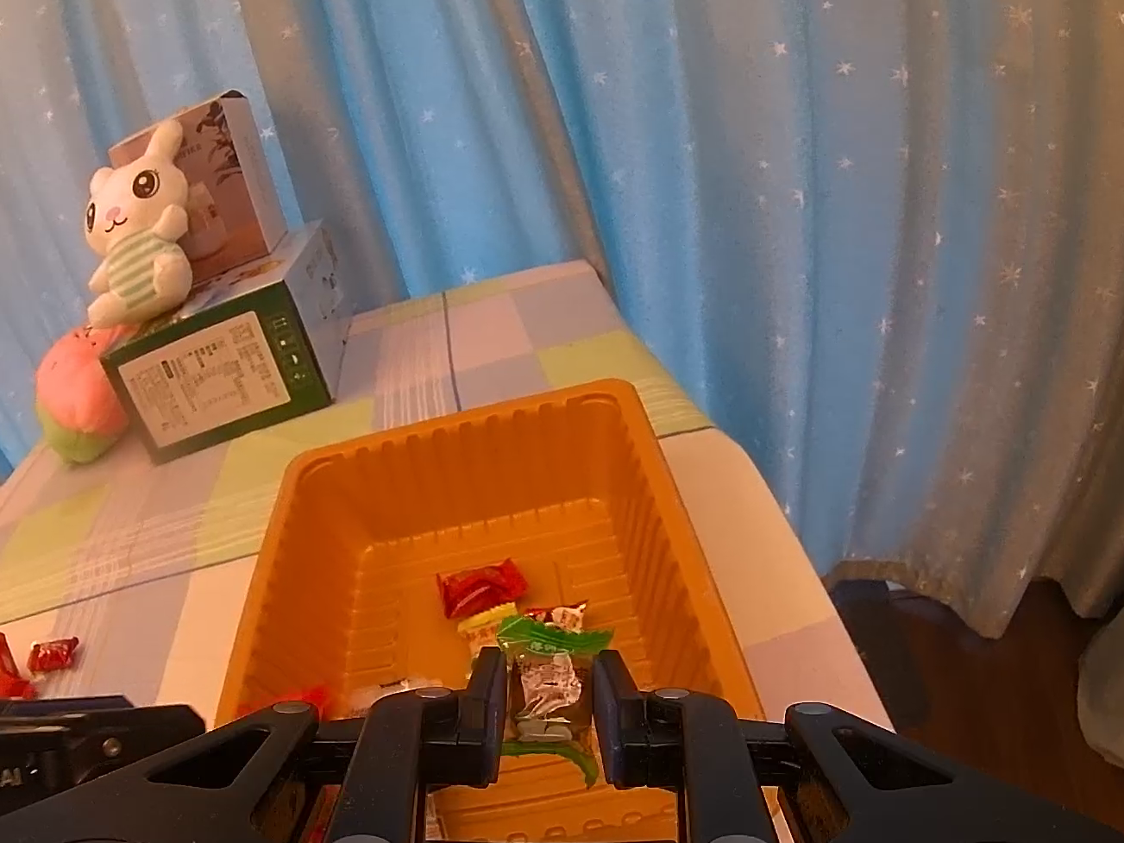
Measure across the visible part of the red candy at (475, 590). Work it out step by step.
Physical span ≈ 4.5 cm
Edge pixels: (442, 599), (525, 579)
Span in the image = √((525 − 442)² + (599 − 579)²) = 85 px
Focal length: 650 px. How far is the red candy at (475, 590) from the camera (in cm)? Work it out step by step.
Depth = focal length × physical span / span in the image = 650 × 4.5 / 85 = 34.4 cm
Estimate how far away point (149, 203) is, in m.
0.455
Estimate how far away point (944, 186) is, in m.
0.633
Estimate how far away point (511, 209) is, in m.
0.766
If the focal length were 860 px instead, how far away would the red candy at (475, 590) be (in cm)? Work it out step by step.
Depth = focal length × physical span / span in the image = 860 × 4.5 / 85 = 45.5 cm
